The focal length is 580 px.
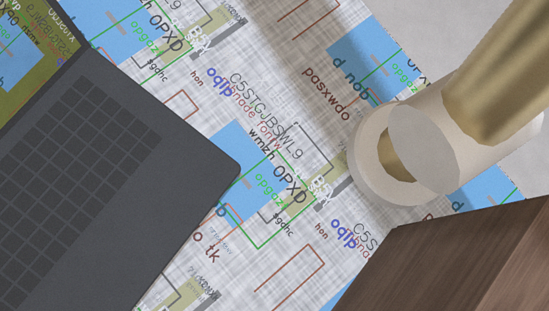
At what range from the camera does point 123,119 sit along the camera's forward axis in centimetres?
63.0

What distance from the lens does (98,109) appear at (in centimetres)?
62.7

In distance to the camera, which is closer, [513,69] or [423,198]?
[513,69]

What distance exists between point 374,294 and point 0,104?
1.375ft

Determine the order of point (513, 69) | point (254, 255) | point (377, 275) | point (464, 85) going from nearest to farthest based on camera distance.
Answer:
1. point (513, 69)
2. point (464, 85)
3. point (377, 275)
4. point (254, 255)

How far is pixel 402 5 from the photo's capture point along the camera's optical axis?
1502 millimetres

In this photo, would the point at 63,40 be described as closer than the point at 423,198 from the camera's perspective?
Yes

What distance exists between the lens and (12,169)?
596 mm

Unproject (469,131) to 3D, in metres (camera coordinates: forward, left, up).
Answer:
(0.490, -0.165, 0.020)

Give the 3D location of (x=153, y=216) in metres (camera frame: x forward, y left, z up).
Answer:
(0.617, 0.129, -0.065)

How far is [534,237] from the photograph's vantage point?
406 mm

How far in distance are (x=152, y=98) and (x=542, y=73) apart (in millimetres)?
405

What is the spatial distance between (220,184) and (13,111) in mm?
228

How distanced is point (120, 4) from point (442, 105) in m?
0.387

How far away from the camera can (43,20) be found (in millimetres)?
580

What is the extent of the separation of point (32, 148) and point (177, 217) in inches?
6.58

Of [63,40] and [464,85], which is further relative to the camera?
[63,40]

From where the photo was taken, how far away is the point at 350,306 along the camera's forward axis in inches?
23.68

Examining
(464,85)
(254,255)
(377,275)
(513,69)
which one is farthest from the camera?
(254,255)

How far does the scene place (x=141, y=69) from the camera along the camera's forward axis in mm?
659

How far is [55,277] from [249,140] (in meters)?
0.252

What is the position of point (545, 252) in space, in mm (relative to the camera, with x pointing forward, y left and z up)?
(405, -189, -68)

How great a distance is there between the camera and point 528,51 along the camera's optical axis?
38.5cm
